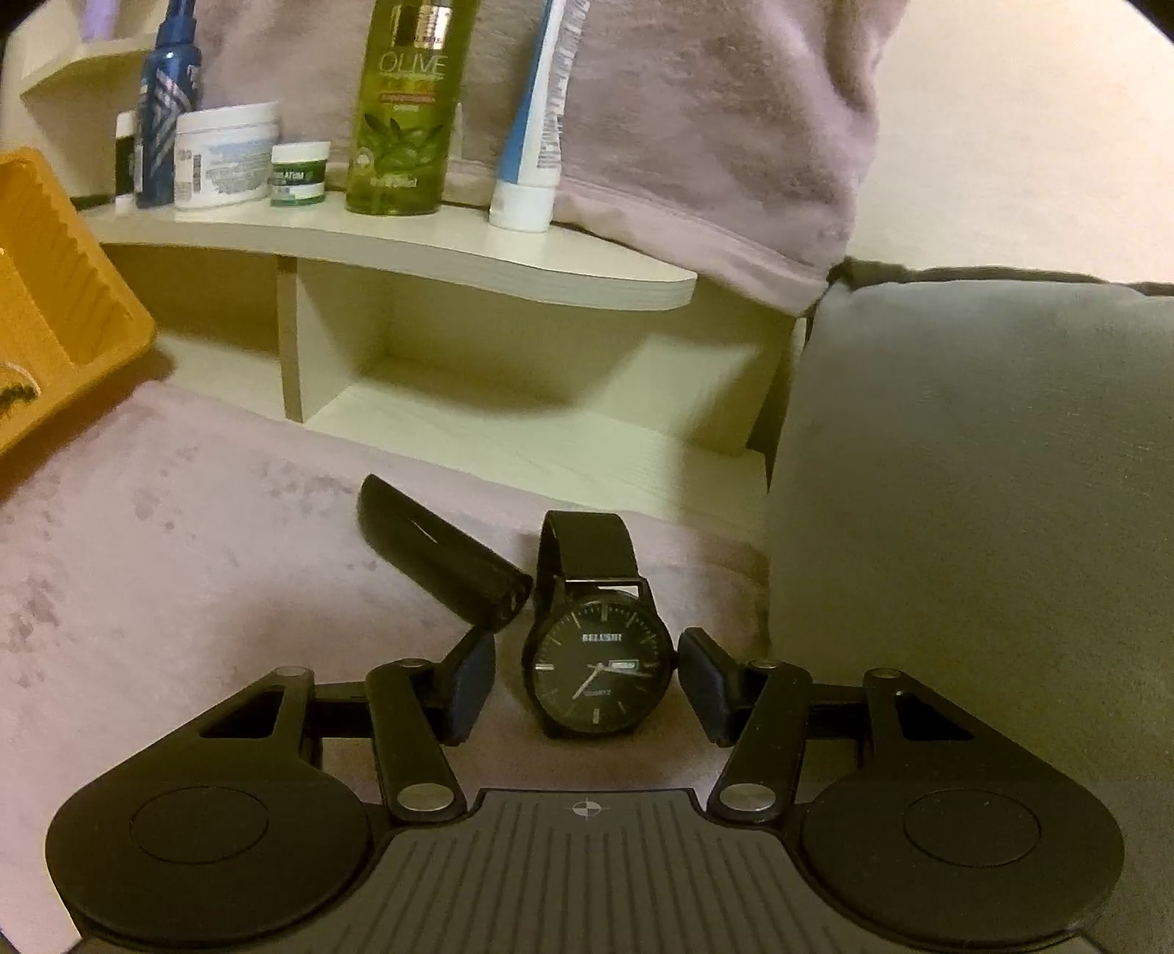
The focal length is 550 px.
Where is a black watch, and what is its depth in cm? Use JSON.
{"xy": [596, 657], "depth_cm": 14.5}
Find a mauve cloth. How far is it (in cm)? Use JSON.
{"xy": [719, 130], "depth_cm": 19.4}
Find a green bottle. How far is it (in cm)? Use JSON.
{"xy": [417, 54], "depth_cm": 16.3}
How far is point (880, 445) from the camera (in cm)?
14.1
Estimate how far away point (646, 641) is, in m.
0.15
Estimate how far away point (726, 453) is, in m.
0.30
